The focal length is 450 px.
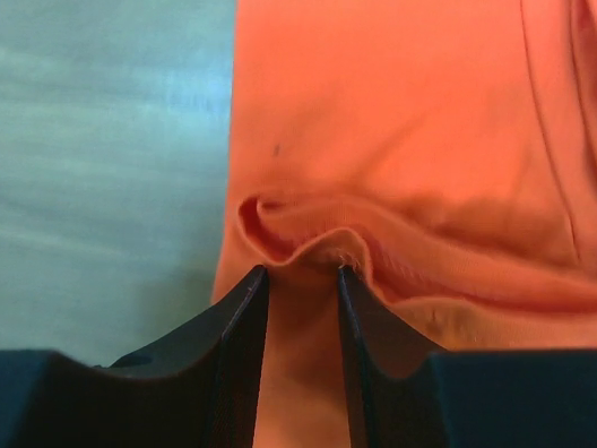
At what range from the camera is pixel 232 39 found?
0.146m

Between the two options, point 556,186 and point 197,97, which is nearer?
point 556,186

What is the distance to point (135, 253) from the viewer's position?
0.571ft

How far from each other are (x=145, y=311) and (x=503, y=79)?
0.152 metres

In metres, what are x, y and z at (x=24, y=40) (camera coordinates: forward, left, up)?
(0.166, 0.101, 0.068)

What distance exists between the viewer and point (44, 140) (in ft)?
0.567

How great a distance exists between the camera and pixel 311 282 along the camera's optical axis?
0.147m

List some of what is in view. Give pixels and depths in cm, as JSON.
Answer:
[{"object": "orange t-shirt", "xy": [406, 79], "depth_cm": 13.0}]

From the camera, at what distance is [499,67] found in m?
0.123

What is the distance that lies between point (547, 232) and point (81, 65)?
16.6 centimetres

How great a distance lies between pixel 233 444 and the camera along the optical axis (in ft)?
0.291

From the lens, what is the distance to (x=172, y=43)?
15.2 cm

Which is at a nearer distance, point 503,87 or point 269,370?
point 503,87

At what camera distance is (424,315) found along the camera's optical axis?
132mm

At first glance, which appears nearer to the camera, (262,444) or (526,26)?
(526,26)

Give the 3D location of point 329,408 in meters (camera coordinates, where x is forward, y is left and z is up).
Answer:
(0.155, -0.011, -0.064)
